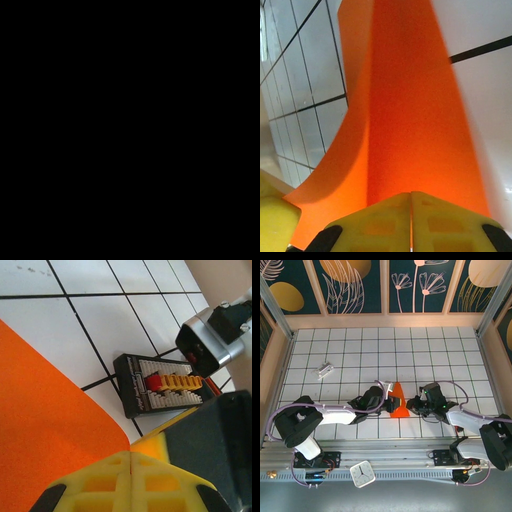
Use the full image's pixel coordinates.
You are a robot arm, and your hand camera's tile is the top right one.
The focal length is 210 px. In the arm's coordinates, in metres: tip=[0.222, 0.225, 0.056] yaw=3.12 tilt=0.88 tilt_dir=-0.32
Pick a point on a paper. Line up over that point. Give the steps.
Paper: at (406, 111)
Where the gripper would land: (468, 172)
Error right in the image ≈ -0.046 m
Error up in the image ≈ 0.030 m
Image right, in the arm's axes = (cos(yaw), sin(yaw)) = (cos(3.12), sin(3.12)) = (-1.000, 0.022)
Image up, in the arm's axes = (-sin(yaw), cos(yaw)) = (-0.022, -1.000)
Move = error right × image right + error up × image up = -0.046 × (-1.000, 0.022) + 0.030 × (-0.022, -1.000) = (0.045, -0.031) m
New position = tip + move = (0.222, 0.225) + (0.045, -0.031) = (0.267, 0.194) m
Length of the move = √(0.045² + (-0.031)²) = 0.055 m
Lined up before moving (within 0.02 m)? 0.055 ≥ 0.02, so no
